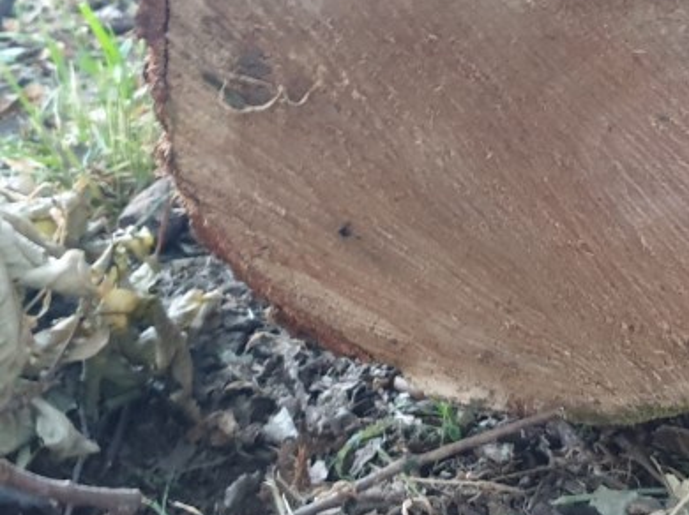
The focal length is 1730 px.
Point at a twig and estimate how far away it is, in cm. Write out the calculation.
Position in the image: (417, 459)
Endpoints: (294, 512), (555, 410)
Size in pixels = √((555 − 294)² + (512 − 410)²) = 280 px
Physical size ≈ 13.5 cm
Depth = focal length × physical size ÷ size in pixels = 1730 × 13.5 ÷ 280 = 83.4 cm
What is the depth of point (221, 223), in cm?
78.5
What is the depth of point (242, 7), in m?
0.742
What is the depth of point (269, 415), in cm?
91.1
